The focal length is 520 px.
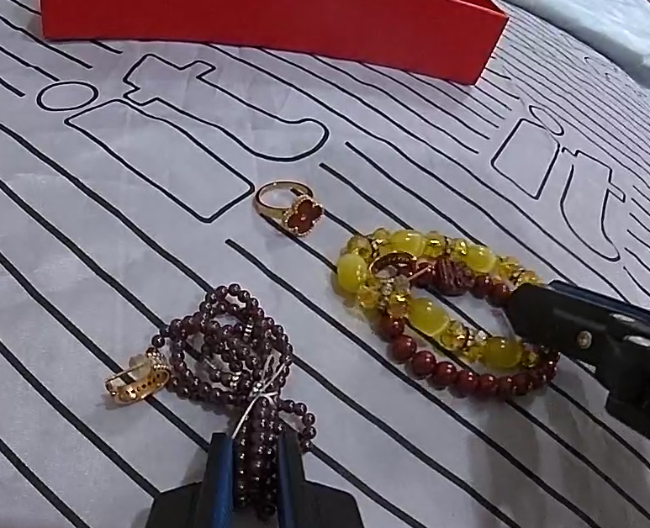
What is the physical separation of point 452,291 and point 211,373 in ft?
0.299

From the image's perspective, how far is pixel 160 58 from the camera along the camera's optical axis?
0.222 metres

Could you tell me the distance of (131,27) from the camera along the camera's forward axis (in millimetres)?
220

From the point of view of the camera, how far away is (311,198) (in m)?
0.173

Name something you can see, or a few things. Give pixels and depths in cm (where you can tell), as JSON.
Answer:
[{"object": "red stone", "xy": [299, 213], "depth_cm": 17.1}, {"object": "small gold clasp", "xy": [137, 379], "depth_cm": 12.5}, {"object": "dark purple bead strand", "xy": [232, 352]}]

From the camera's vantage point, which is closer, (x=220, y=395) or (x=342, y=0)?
(x=220, y=395)

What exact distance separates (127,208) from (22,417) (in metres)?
0.077

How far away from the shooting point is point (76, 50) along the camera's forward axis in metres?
0.213

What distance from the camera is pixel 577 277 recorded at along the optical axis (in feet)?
0.686

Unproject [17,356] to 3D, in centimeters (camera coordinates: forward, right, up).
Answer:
(12.0, -8.2, -2.4)

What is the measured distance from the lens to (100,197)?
0.526 ft

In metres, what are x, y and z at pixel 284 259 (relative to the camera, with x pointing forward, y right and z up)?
(0.166, -0.013, 0.002)

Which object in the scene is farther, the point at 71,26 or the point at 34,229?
the point at 71,26

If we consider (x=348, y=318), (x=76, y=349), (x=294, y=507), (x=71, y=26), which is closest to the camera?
(x=294, y=507)

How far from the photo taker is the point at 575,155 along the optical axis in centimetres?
28.2

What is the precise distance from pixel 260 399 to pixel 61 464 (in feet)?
0.177

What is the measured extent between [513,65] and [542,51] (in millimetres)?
83

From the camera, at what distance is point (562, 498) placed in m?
0.142
